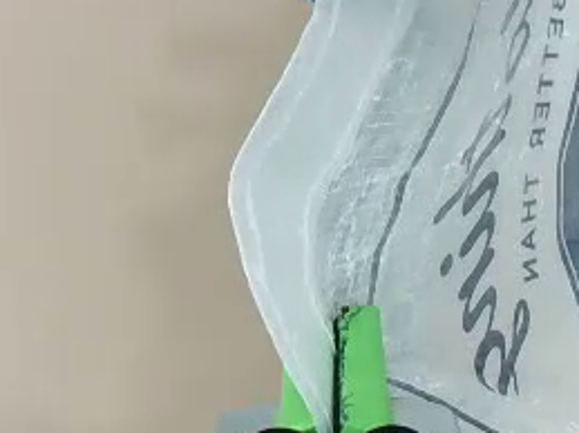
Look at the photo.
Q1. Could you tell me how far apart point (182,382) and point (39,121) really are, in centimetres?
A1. 14.9 centimetres.

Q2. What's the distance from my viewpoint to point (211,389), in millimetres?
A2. 399 millimetres.

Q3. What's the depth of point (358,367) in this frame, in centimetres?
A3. 13.0 centimetres.

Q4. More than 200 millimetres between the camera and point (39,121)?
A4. Yes.

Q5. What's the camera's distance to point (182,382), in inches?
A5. 15.8 inches.

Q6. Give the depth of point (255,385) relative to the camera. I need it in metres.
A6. 0.395 metres.

